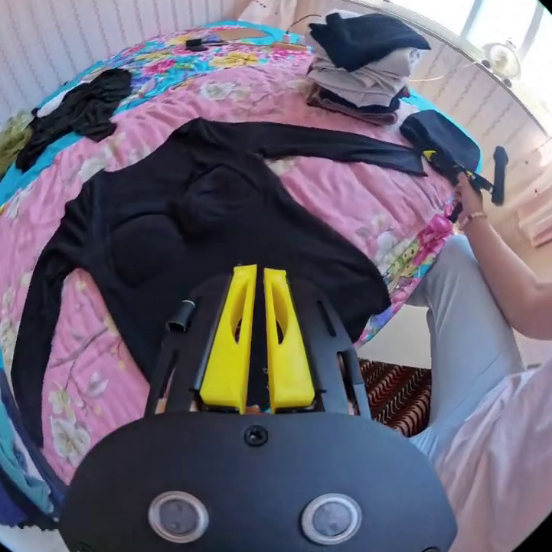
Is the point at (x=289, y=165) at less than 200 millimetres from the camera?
no
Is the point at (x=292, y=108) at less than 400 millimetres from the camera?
no
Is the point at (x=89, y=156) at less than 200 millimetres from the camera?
no
